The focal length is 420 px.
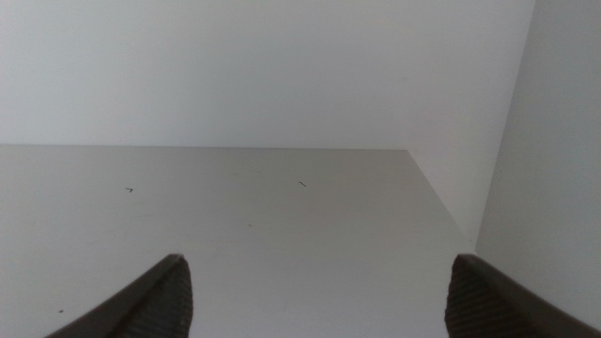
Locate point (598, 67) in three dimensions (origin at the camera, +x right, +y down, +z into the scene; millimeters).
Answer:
(331, -112, 473)

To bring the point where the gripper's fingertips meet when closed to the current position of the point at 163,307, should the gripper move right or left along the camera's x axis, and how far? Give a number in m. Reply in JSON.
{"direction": "left", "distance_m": 0.038}

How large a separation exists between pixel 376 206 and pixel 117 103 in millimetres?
402

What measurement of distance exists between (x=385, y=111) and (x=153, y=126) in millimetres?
352

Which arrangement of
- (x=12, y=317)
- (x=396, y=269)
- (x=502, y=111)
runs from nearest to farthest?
(x=12, y=317) < (x=396, y=269) < (x=502, y=111)

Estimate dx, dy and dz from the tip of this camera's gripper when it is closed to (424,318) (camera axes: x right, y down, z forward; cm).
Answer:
(9.7, 9.4, 23.8)

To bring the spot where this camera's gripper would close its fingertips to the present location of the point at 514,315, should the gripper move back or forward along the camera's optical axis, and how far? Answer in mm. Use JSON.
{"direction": "back", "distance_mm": 33}

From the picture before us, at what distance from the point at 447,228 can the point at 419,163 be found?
0.220 metres

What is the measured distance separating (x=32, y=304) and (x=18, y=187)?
0.738 ft

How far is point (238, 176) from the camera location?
573mm

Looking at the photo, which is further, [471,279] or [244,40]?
[244,40]

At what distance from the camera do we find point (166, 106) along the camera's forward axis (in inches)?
24.81

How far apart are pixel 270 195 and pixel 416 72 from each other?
28.4cm

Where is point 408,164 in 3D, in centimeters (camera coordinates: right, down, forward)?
(16.1, -0.5, 63.4)

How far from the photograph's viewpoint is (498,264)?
0.674 meters

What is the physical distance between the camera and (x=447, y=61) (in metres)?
0.614

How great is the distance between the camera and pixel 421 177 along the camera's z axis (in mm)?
595

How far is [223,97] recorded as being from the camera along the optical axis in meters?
0.626

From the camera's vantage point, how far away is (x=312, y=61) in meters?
0.607

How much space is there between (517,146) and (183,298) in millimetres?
624

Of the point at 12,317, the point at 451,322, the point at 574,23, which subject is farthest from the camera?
the point at 574,23

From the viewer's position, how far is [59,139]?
2.126 ft

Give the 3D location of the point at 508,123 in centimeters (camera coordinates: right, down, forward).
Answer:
(31.5, -6.8, 64.7)

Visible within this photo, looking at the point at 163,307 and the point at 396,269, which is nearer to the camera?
the point at 163,307

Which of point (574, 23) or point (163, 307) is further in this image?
point (574, 23)

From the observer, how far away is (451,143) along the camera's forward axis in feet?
2.206

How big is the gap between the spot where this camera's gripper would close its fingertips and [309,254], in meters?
0.313
